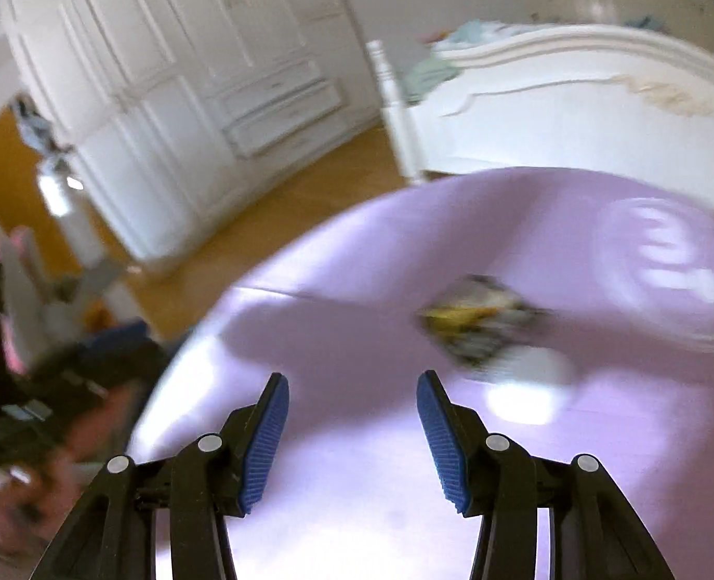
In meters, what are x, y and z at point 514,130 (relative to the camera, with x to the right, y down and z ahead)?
(0.493, -0.502, 0.834)

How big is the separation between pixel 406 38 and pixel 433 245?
9.032ft

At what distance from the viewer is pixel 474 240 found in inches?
9.27

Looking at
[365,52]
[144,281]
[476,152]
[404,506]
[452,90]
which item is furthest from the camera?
[365,52]

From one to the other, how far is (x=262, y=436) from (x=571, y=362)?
160mm

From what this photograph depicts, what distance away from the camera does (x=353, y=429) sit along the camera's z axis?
0.536 ft

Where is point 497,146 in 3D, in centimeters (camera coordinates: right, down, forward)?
(46.9, -48.0, 92.6)

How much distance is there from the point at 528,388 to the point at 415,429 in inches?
2.51

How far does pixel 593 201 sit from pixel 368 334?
227mm

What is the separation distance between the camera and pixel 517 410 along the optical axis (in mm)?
141

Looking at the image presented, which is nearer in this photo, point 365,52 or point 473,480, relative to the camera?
point 473,480

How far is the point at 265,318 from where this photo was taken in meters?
0.242

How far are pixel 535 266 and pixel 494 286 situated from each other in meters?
0.036

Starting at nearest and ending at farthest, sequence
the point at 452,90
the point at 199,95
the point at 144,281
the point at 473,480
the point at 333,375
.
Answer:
the point at 473,480
the point at 333,375
the point at 452,90
the point at 199,95
the point at 144,281

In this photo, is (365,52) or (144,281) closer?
(144,281)

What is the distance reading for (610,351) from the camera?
0.140m

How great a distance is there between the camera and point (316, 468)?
152 millimetres

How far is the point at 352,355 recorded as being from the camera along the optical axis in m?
0.199

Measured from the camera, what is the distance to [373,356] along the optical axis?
194mm

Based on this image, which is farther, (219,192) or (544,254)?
(219,192)

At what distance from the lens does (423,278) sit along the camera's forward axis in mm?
226

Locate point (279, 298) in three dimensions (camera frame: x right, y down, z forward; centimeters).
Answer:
(-6.2, 0.7, 25.3)

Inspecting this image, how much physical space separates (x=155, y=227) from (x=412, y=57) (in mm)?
2353
